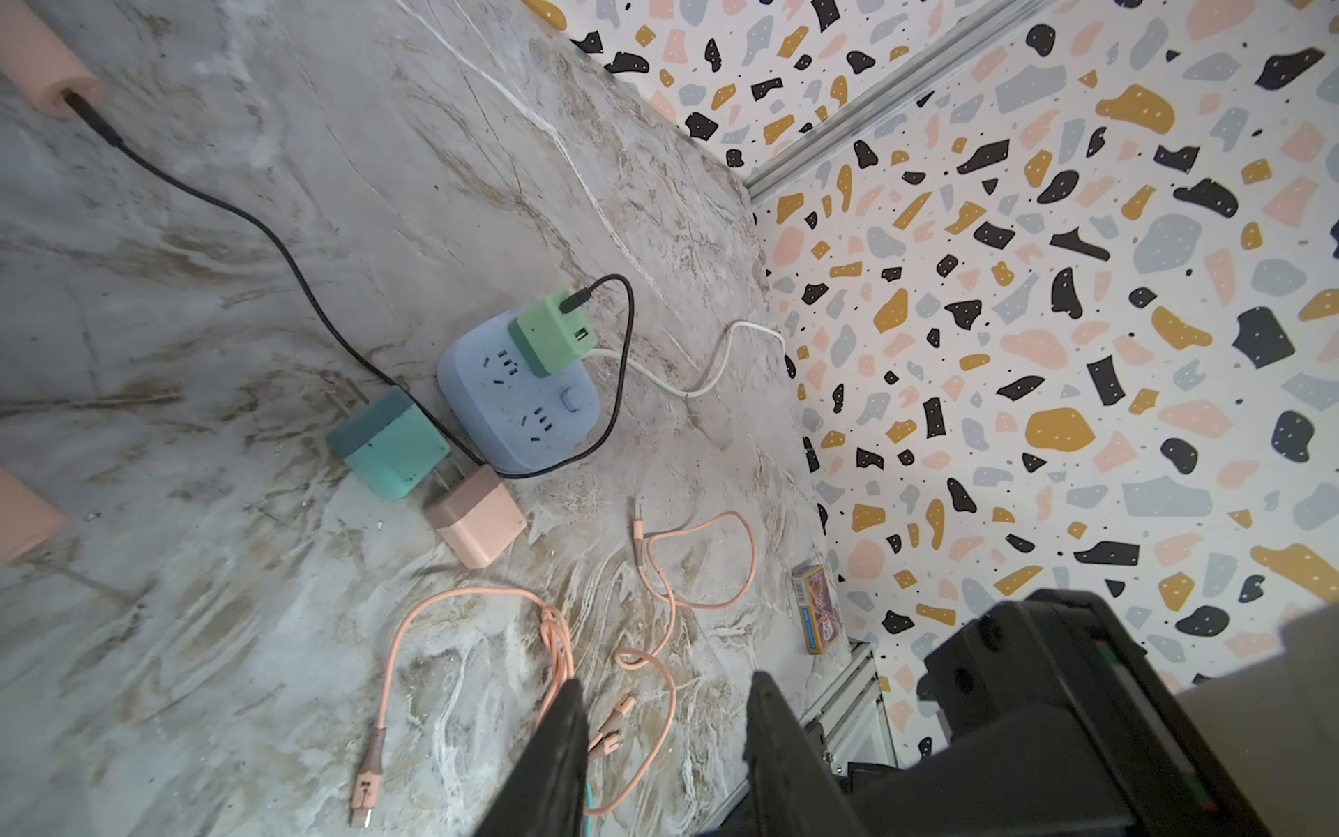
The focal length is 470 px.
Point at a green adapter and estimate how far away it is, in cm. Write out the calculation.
Position in the image: (555, 340)
Opposite edges: (522, 352), (584, 314)
Size in pixels = sqrt((584 - 522)**2 + (352 - 314)**2) = 73 px
Physical size ~ 4.9 cm
Depth = focal length * physical size / size in pixels = 470 * 4.9 / 73 = 31.5 cm
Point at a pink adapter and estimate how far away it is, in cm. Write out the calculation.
Position in the image: (475, 517)
Opposite edges: (455, 488), (504, 549)
Size in pixels = sqrt((504 - 455)**2 + (549 - 488)**2) = 78 px
Physical size ~ 4.4 cm
Depth = focal length * physical size / size in pixels = 470 * 4.4 / 78 = 26.5 cm
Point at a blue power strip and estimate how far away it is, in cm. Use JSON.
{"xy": [479, 406], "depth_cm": 28.8}
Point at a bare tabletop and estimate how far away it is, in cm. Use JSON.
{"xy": [217, 289], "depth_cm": 22.9}
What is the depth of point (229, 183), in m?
0.243
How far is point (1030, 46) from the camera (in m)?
0.599
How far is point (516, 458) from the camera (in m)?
0.299
